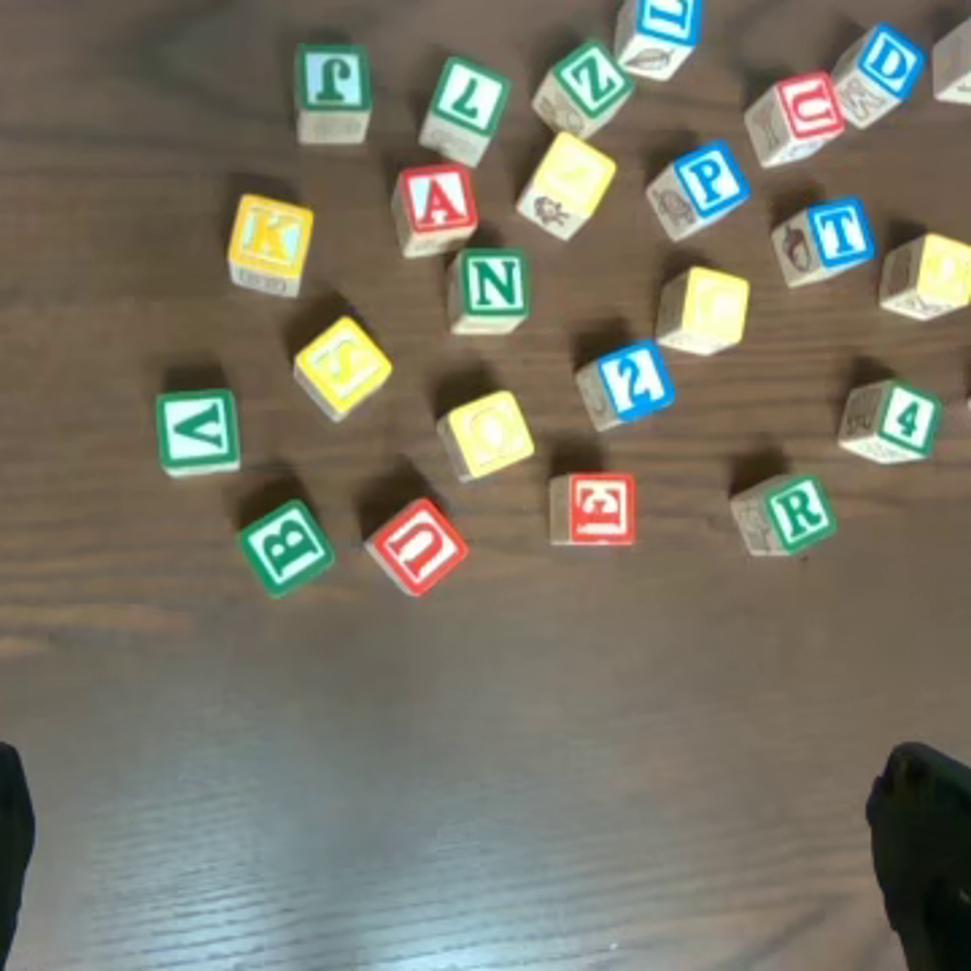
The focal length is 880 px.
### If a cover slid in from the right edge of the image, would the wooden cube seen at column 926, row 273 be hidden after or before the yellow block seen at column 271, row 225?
before

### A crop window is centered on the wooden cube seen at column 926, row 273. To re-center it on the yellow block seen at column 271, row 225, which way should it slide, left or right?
left

